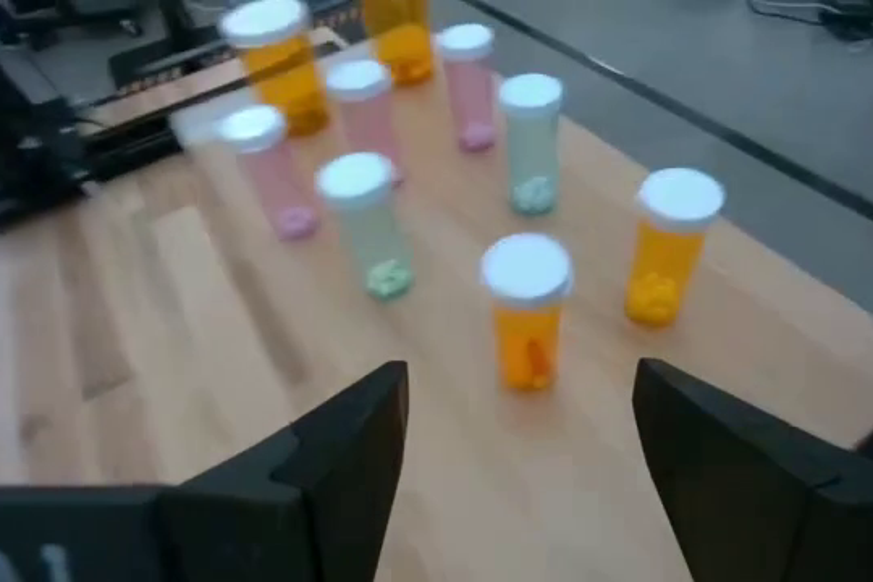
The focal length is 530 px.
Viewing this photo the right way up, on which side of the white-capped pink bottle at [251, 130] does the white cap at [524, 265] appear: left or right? right
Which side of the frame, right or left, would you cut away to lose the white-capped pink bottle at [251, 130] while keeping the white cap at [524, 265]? left
